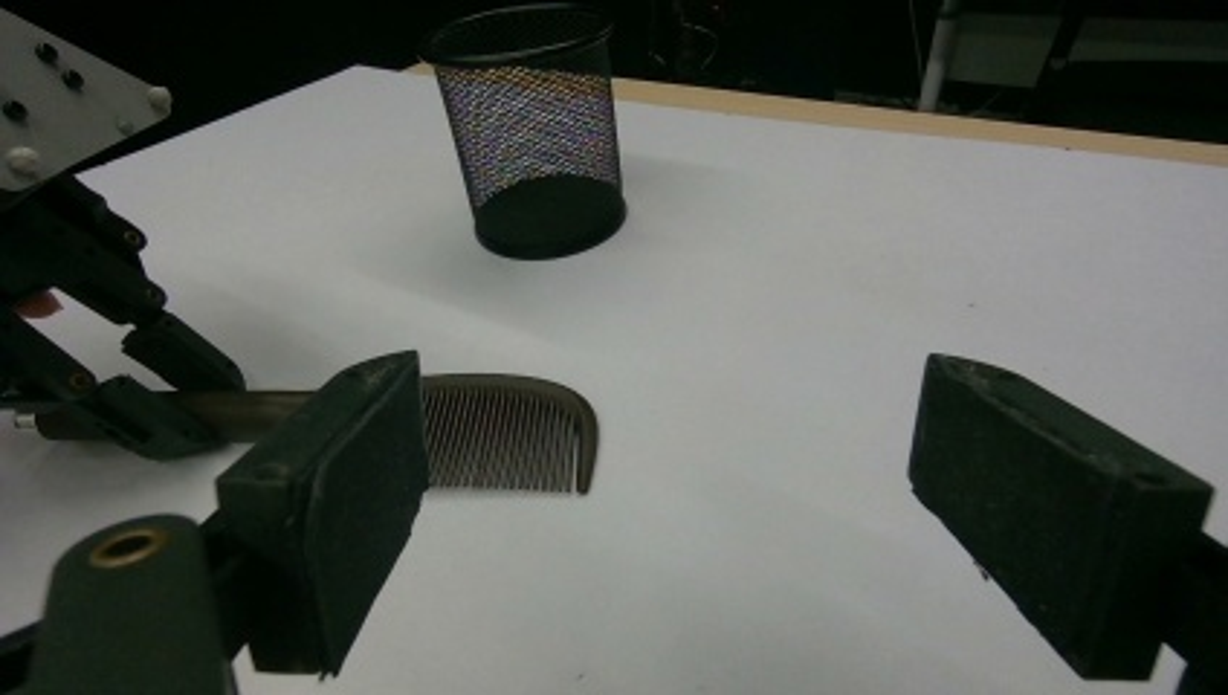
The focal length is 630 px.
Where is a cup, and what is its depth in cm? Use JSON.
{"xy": [516, 59], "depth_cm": 25.2}
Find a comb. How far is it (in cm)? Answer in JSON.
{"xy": [508, 424], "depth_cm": 23.1}
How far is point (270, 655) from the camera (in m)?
0.066
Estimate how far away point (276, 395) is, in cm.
23.6
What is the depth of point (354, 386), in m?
0.081
